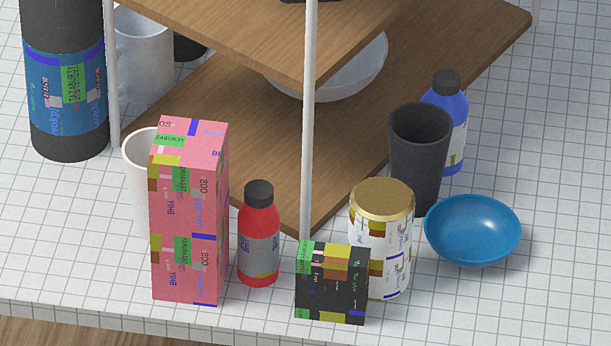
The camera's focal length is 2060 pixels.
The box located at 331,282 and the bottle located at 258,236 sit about 0.09 m from each other.
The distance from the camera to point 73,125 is 2.23 m.
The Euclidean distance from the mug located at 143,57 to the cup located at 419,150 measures 0.36 m.
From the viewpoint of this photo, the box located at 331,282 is 2.06 m away.
